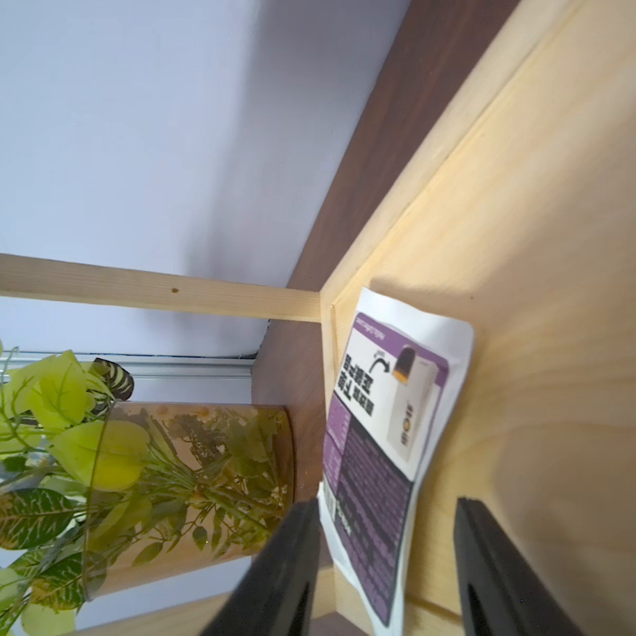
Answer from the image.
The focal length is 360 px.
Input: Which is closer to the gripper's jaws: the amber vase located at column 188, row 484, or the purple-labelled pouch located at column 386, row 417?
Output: the purple-labelled pouch
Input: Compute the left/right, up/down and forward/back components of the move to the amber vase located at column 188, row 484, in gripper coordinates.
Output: left by 16.0 cm, down by 17.2 cm and forward by 15.6 cm
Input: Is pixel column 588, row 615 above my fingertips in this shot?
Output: no
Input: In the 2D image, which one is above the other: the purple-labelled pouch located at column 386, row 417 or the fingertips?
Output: the purple-labelled pouch located at column 386, row 417
